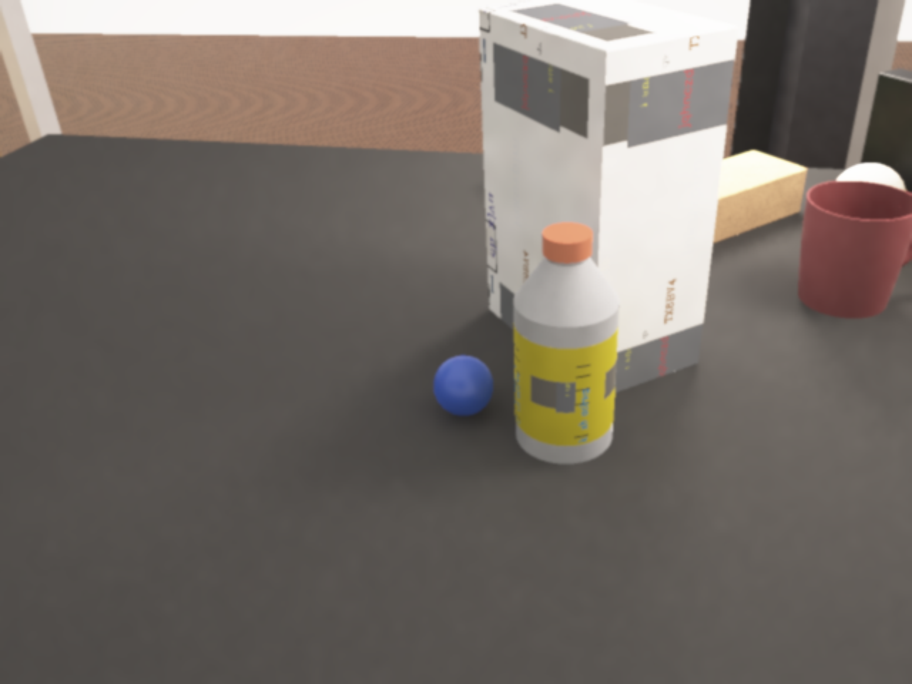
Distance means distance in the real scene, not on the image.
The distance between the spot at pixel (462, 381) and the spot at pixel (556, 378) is 8.3 cm.
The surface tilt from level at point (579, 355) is 90 deg.
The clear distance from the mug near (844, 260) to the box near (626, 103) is 12.8 cm.
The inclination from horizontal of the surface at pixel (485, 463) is 0 deg.
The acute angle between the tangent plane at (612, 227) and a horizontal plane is 90 deg.
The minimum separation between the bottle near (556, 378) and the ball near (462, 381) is 2.1 cm.
